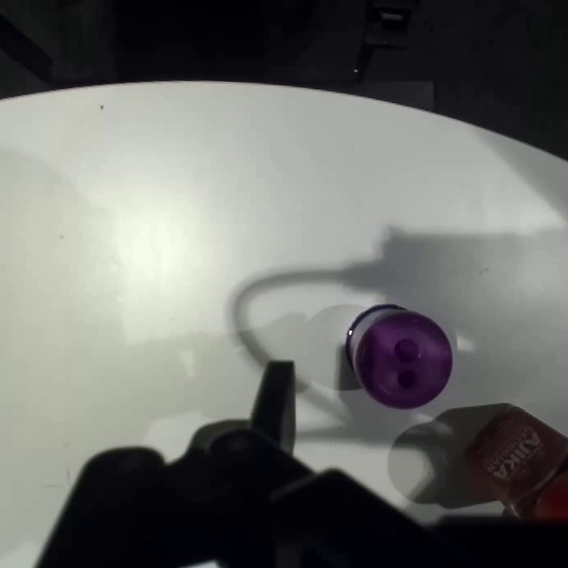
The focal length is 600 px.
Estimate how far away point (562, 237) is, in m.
0.34
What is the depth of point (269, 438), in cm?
12.1
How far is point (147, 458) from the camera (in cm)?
10.9
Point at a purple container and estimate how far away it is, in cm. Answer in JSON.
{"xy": [398, 349], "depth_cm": 27.0}
